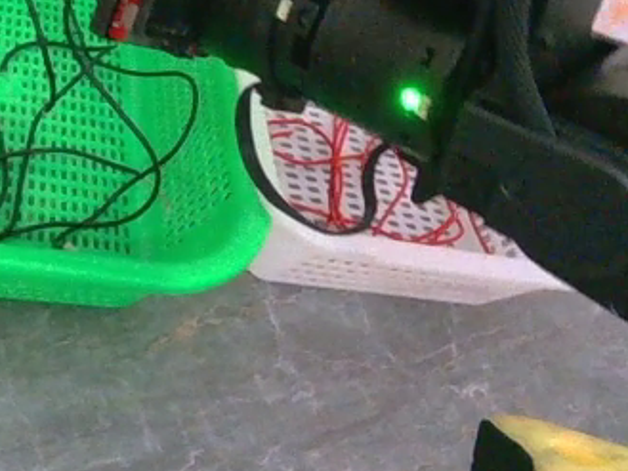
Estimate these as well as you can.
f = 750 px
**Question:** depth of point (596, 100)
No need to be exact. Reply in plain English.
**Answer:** The depth of point (596, 100) is 0.20 m.

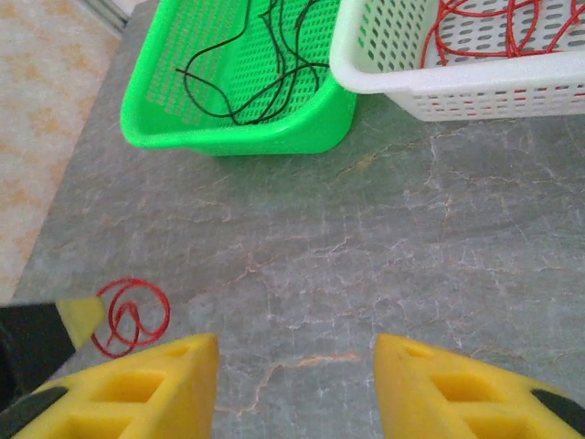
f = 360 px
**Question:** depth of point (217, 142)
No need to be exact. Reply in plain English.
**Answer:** The depth of point (217, 142) is 0.29 m.

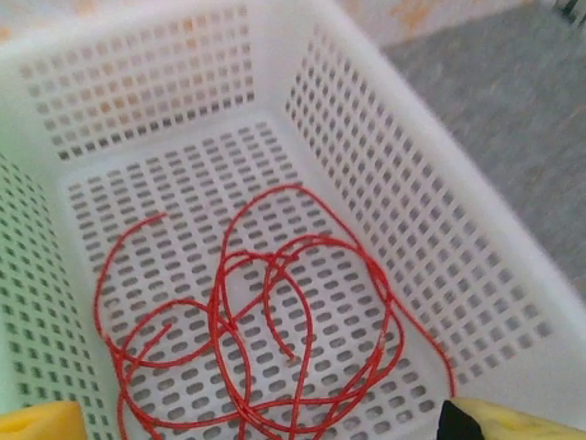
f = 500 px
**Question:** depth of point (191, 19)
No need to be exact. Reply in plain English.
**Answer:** The depth of point (191, 19) is 0.35 m.

